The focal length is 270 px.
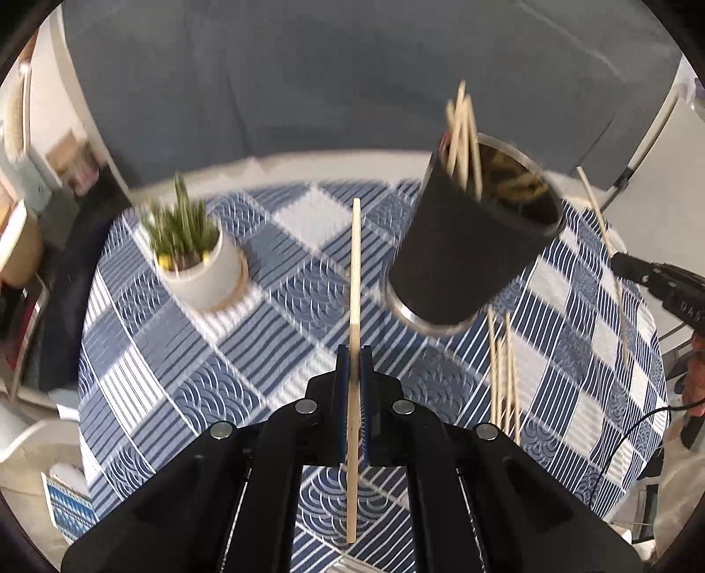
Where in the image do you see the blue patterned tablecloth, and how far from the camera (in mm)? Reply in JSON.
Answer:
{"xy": [185, 353], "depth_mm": 231}

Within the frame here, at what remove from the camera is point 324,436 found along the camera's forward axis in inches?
2.80

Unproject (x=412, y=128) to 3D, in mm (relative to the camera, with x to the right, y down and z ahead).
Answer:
(94, -243, 357)

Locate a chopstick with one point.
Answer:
[355, 273]

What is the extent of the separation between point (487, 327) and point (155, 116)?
50.9cm

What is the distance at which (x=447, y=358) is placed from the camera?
0.844ft

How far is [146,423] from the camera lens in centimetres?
19.0

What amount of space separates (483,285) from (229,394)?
0.24 m

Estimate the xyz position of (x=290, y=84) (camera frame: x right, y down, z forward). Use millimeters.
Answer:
(-77, -257, 267)

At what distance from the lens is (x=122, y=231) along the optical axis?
0.29 metres

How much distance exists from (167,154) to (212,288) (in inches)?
10.60

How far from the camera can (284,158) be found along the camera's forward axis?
37.7 cm

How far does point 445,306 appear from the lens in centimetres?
22.6

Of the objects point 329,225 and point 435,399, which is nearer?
point 435,399

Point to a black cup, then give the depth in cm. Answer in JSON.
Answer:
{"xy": [472, 247], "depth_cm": 15.8}

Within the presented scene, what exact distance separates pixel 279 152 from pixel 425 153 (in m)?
0.24

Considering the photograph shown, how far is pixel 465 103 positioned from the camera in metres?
0.14

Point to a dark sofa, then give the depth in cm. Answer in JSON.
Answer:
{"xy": [309, 88], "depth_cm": 27.8}

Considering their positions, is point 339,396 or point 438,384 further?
point 438,384

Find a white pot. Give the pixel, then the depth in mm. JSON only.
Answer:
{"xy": [198, 260], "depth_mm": 200}

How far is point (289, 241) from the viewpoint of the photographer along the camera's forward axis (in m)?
0.30

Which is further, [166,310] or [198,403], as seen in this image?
[166,310]
